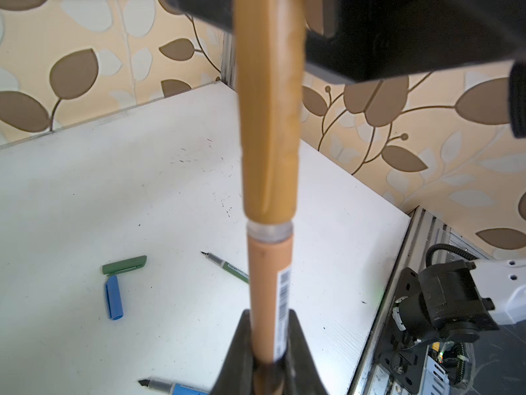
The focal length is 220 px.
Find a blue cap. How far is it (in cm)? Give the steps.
Location: (113, 294)
Edge pixels: (109, 276), (116, 319)
Span in the image = √((116 − 109)² + (319 − 276)²) = 44 px
True span ≈ 5.8 cm
Distance from the camera = focal length × true span ÷ span in the image = 220 × 5.8 ÷ 44 = 29.0 cm
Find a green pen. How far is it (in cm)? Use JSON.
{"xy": [214, 258], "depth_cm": 37.9}
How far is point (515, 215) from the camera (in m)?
0.484
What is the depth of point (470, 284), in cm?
28.6
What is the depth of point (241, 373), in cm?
6.2
